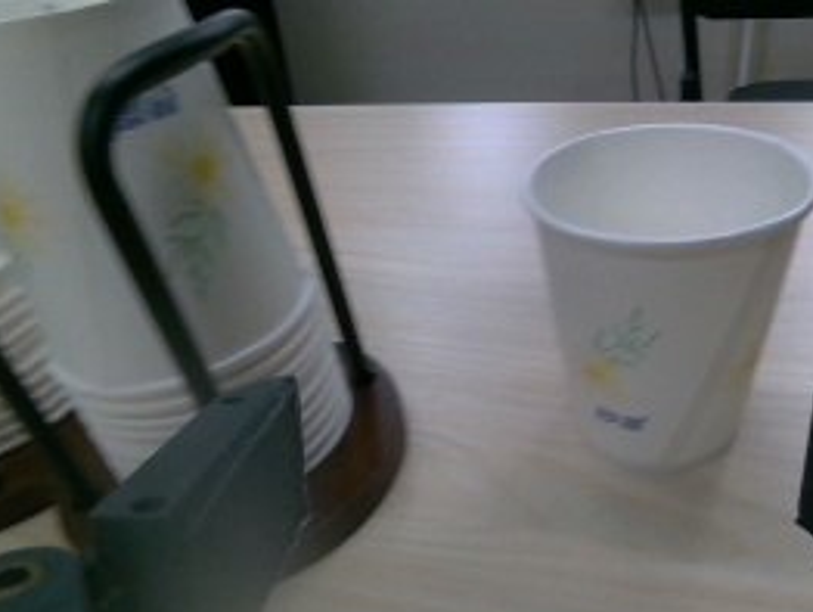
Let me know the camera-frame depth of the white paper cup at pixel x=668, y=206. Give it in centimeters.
20.4 cm.

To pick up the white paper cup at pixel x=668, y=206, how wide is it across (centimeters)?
6.0 cm.

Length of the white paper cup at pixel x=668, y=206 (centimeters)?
9.5 cm.

